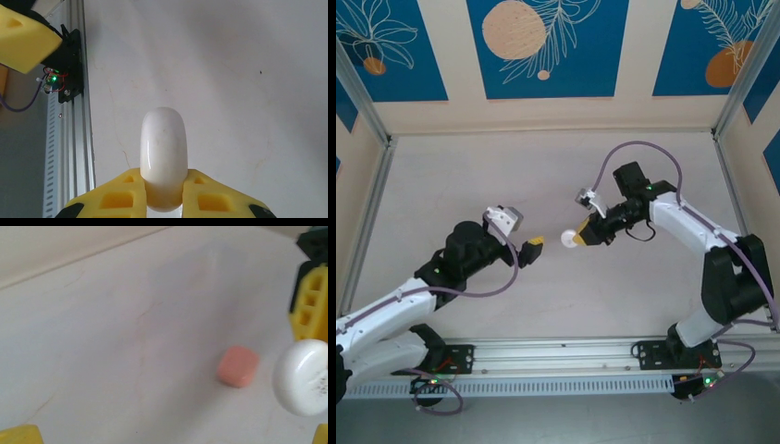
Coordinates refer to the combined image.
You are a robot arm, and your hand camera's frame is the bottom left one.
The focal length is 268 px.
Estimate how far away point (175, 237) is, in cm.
65.0
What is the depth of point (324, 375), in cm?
16.1
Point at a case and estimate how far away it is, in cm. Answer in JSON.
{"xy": [305, 377], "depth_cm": 15.5}
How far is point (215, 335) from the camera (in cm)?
40.7
